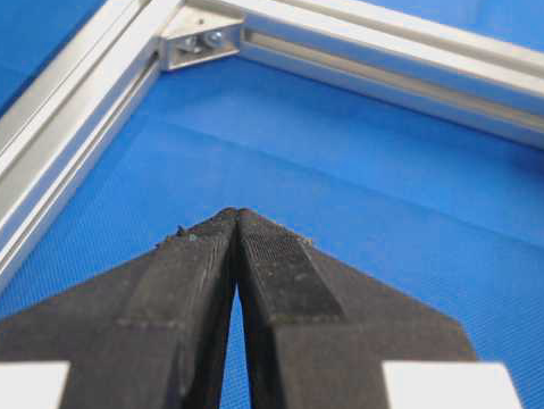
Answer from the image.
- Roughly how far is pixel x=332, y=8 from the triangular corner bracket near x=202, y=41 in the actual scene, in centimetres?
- 6.0 cm.
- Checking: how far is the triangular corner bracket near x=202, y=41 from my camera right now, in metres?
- 0.328 m.
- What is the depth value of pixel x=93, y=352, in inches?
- 2.9 in.
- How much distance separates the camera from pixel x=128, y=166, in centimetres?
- 29.1 cm.
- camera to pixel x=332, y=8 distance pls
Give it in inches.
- 12.5 in.
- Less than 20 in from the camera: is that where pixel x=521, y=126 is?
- Yes.
